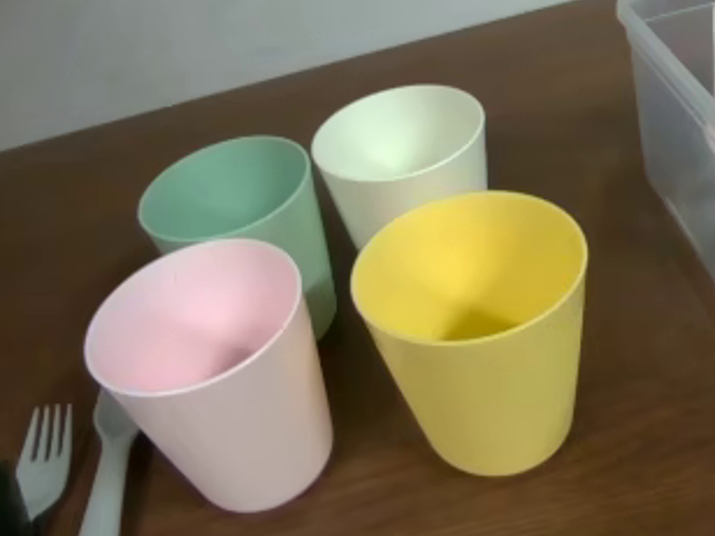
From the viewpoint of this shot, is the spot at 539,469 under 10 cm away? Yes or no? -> no
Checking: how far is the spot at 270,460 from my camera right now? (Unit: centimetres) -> roughly 27.7 cm
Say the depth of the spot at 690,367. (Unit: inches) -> roughly 11.6 in
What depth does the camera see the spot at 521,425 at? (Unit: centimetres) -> roughly 25.8 cm
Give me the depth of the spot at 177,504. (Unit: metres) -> roughly 0.311 m
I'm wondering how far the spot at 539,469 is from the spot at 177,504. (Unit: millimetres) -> roughly 144 mm
